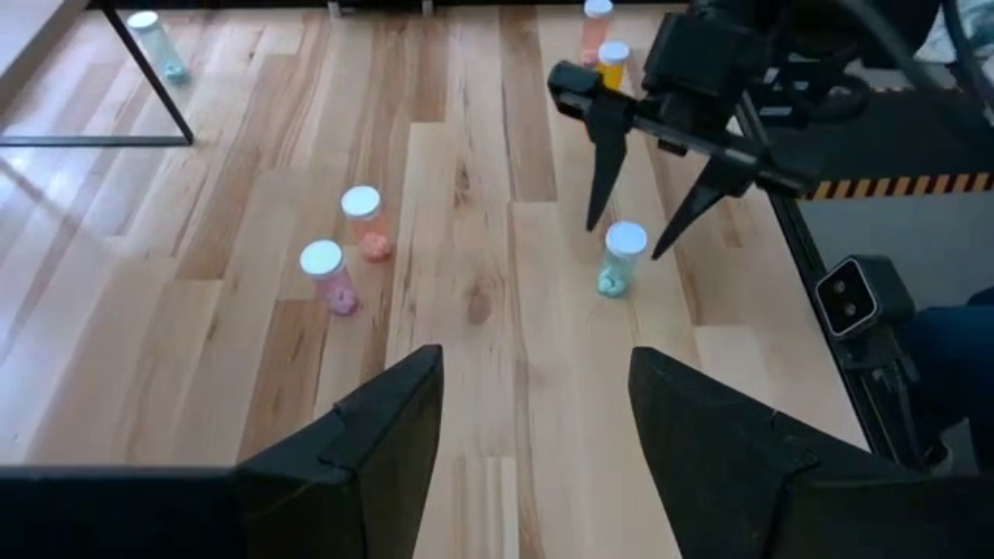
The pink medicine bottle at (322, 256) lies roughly 24.9 centimetres from the fingertips.
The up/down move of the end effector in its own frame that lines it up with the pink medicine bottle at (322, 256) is 3.8 centimetres down.
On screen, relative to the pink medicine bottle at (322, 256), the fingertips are lower.
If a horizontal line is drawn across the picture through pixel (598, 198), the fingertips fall below it.
